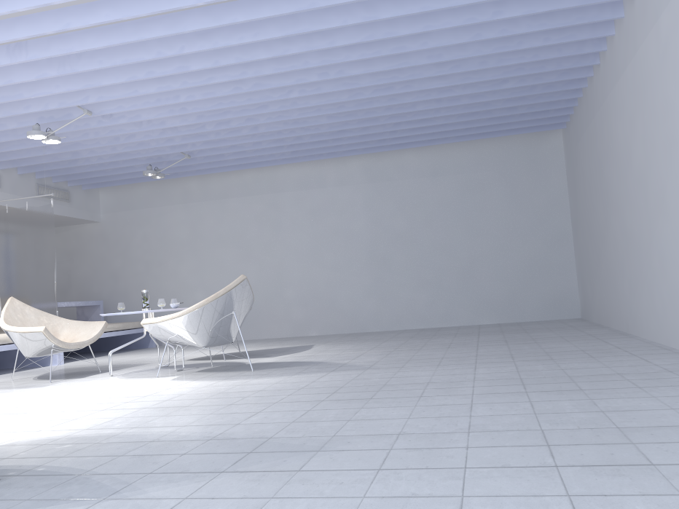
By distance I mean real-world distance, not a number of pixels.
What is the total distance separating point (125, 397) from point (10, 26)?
266 centimetres

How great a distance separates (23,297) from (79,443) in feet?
18.1

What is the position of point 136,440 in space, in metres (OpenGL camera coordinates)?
(-0.83, -0.76, -2.63)

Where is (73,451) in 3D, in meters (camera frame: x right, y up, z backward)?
(-1.04, -0.77, -2.51)

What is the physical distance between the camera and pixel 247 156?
849cm

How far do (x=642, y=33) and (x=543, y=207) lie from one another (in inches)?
174

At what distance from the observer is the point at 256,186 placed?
31.7ft

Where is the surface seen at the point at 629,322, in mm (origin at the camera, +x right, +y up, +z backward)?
(2547, -602, -5710)

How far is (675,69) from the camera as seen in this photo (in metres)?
3.82

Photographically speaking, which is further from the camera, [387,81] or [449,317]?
[449,317]

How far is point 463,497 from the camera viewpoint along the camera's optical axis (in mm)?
1598

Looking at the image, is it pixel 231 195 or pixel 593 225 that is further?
pixel 231 195

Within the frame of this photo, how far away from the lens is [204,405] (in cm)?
344

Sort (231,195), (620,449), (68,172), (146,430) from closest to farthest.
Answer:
(620,449)
(146,430)
(68,172)
(231,195)

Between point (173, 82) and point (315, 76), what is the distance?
4.13 ft

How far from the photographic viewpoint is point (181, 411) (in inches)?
130

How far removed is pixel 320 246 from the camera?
9.39 metres

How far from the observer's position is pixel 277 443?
237cm

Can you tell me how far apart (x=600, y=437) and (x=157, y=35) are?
3.89 metres

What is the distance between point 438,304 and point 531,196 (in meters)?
1.93

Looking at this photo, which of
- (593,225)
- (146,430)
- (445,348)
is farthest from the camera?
(593,225)

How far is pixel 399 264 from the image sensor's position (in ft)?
29.9

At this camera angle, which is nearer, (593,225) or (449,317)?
(593,225)
